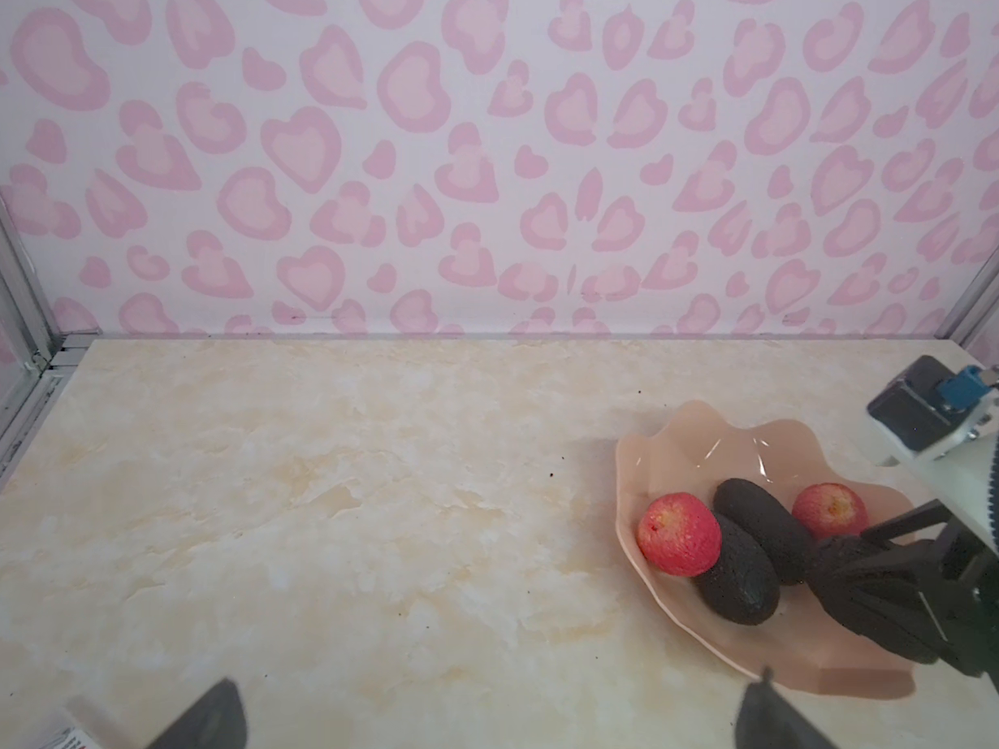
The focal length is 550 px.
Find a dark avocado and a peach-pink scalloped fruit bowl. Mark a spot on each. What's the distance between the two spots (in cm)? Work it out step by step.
Dark avocado: at (736, 586), depth: about 38.9 cm
Peach-pink scalloped fruit bowl: at (817, 657), depth: about 38.8 cm
Gap across the image: about 7.5 cm
Depth gap = 38.9 - 38.8 = 0.1 cm
Straight-line distance = sqrt(gap across the image^2 + depth gap^2) = sqrt(7.5^2 + 0.1^2) = 7.5 cm
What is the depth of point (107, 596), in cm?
38.6
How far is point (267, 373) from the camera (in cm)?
57.3
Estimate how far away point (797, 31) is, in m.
0.538
